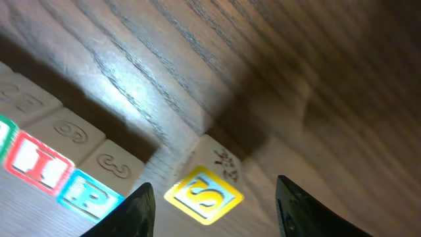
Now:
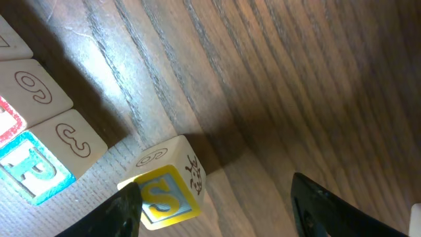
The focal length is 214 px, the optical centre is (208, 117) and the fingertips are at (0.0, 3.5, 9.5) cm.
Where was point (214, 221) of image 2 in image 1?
[255, 205]
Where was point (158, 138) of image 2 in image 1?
[184, 144]
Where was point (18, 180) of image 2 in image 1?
[83, 209]
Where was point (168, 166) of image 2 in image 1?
[198, 167]
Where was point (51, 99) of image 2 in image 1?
[87, 136]
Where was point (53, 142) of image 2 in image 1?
[99, 172]
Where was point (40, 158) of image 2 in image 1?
[92, 188]
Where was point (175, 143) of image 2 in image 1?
[199, 145]
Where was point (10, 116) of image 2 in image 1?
[61, 161]
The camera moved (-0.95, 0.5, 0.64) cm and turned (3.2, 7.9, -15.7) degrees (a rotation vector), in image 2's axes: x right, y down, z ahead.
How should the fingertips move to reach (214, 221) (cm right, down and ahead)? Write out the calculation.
In image 1: (255, 205)
Lens distortion: small
With the camera's turn undone = (255, 205) rotated by (-3.2, -7.9, 15.7) degrees = (199, 224)
Disparity in x = 199 − 214 = -15 px
Pixels from centre = 199 − 208 = -9 px
Depth = (focal length × move right − pixels from centre × move ahead) / disparity = (214 × (-0.95) − (-9) × 0.64) / (-15) = (-203.3 − (-5.76)) / (-15) = -197.54 / (-15) = 13.2 cm
Right of the camera = (x − centre x) × depth / focal length = (214 − 208) × 13.2 / 214 = 0.4 cm
Down from the camera = (y − centre y) × depth / focal length = (221 − 117) × 13.2 / 214 = 6.4 cm
Offset = (right, down, depth) − fingertips = (0.4, 6.4, 13.2) − (0.0, 3.5, 9.5) = (0.4, 2.9, 3.7) cm
Is that point where the fingertips would close? no
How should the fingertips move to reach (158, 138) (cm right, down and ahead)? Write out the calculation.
In image 1: (184, 144)
Lens distortion: small
With the camera's turn undone = (184, 144) rotated by (-3.2, -7.9, 15.7) degrees = (145, 145)
Disparity in x = 145 − 158 = -13 px
Pixels from centre = 145 − 208 = -63 px
Depth = (focal length × move right − pixels from centre × move ahead) / disparity = (214 × (-0.95) − (-63) × 0.64) / (-13) = (-203.3 − (-40.32)) / (-13) = -162.98 / (-13) = 12.5 cm
Right of the camera = (x − centre x) × depth / focal length = (158 − 208) × 12.5 / 214 = -2.9 cm
Down from the camera = (y − centre y) × depth / focal length = (138 − 117) × 12.5 / 214 = 1.2 cm
Offset = (right, down, depth) − fingertips = (-2.9, 1.2, 12.5) − (0.0, 3.5, 9.5) = (-2.9, -2.3, 3.0) cm
Is that point where the fingertips would close? no
